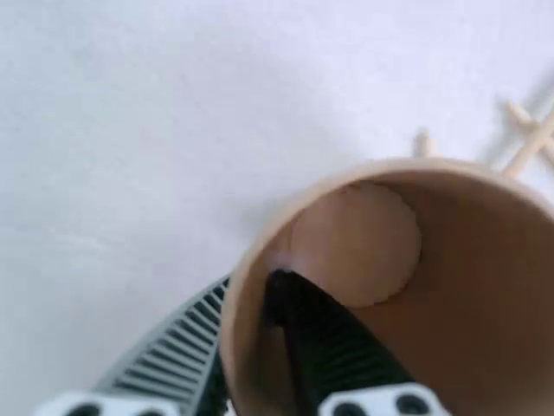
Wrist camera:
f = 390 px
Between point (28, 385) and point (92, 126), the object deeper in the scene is point (28, 385).
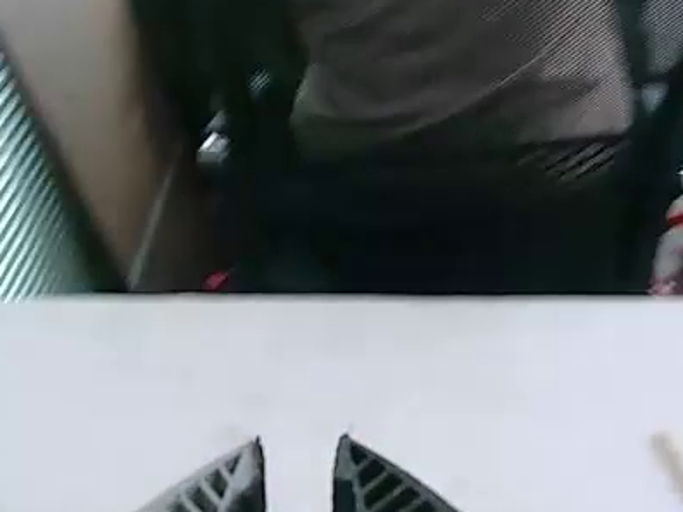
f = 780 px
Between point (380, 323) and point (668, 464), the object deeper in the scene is point (380, 323).
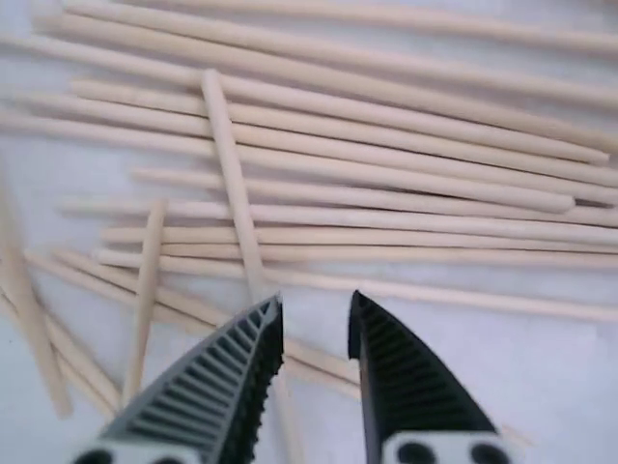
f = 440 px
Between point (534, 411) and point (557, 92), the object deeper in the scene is point (534, 411).
